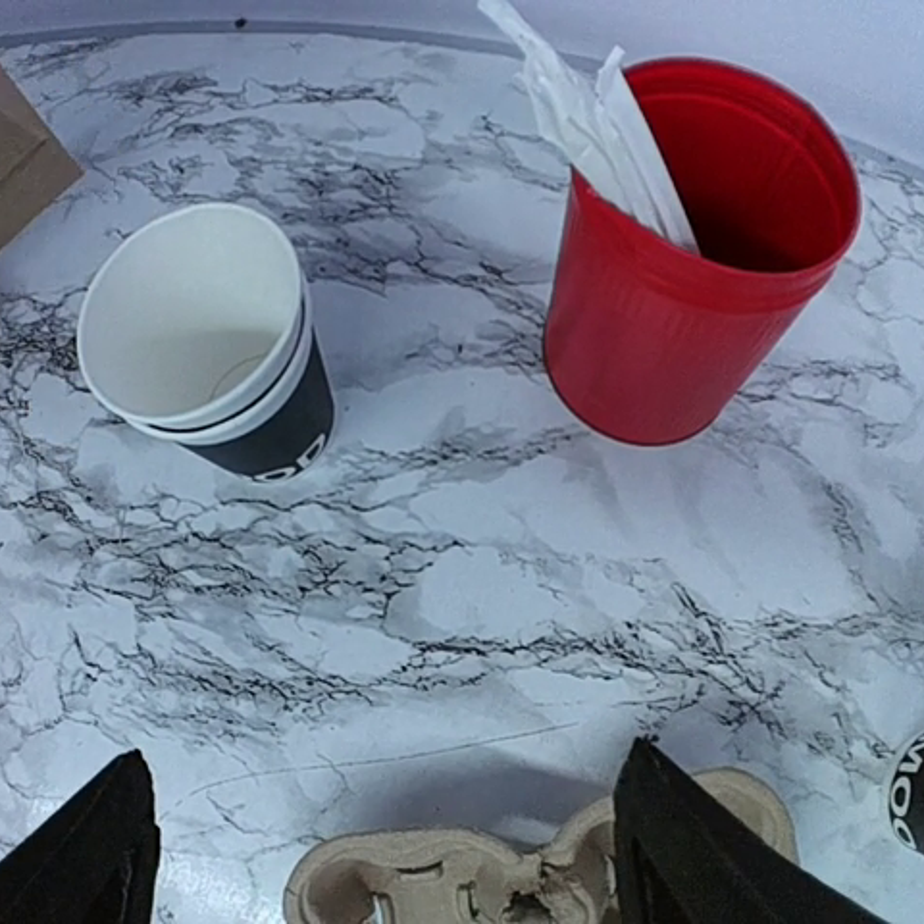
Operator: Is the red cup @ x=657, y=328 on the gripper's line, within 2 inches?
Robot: No.
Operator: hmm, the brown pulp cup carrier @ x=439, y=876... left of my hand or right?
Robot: Right, judging by the image.
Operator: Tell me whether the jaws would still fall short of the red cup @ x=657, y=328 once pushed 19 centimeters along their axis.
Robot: No.
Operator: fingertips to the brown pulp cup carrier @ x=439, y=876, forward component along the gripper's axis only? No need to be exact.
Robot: 9 centimeters from the fingertips.
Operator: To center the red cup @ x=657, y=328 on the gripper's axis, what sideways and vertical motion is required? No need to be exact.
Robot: Move 10 centimeters right and 3 centimeters up.
